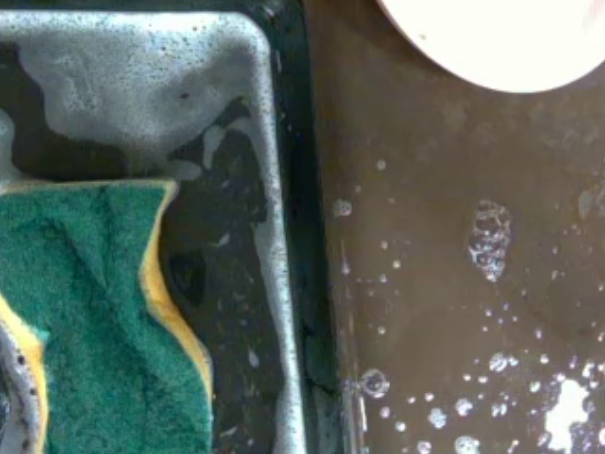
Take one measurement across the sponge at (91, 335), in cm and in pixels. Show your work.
Real span ~ 5.8 cm
Edge pixels: (20, 348), (182, 320)
Span in pixels = sqrt((182 - 20)**2 + (348 - 320)**2) = 164 px
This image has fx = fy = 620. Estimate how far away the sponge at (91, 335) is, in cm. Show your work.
Depth = focal length * real span / span in pixels = 620 * 5.8 / 164 = 21.9 cm
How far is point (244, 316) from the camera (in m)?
0.270
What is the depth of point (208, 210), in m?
0.271
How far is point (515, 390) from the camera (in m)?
0.315
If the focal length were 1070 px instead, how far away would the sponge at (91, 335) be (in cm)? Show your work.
Depth = focal length * real span / span in pixels = 1070 * 5.8 / 164 = 37.8 cm
